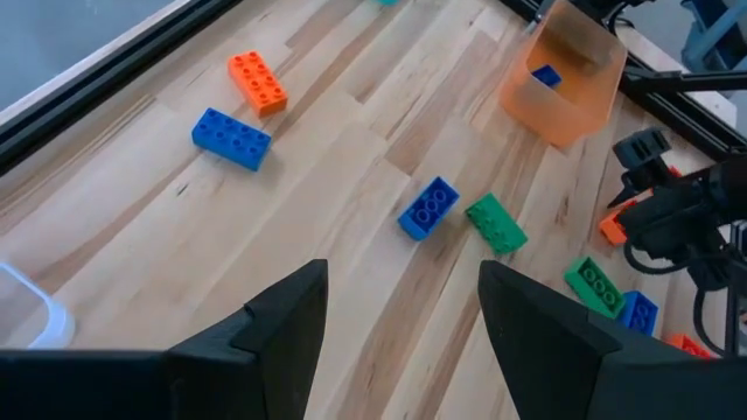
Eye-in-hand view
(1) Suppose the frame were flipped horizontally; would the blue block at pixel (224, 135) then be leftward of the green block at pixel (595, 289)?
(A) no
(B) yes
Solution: A
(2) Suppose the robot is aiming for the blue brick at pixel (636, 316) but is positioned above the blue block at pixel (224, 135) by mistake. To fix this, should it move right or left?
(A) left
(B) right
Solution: B
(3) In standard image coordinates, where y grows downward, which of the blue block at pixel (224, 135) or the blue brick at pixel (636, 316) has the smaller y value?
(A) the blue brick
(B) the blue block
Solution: B
